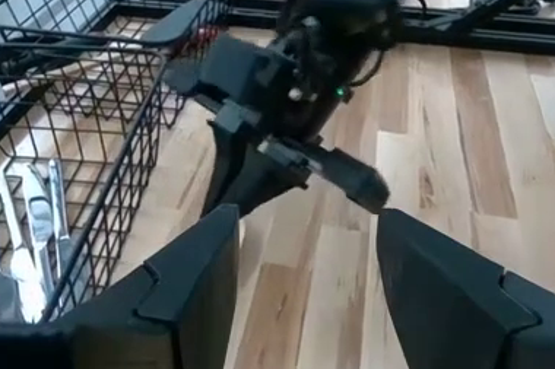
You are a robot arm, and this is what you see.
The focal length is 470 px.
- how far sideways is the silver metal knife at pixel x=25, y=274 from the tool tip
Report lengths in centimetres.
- 21.0 cm left.
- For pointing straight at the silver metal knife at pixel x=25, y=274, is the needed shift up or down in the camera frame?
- Down.
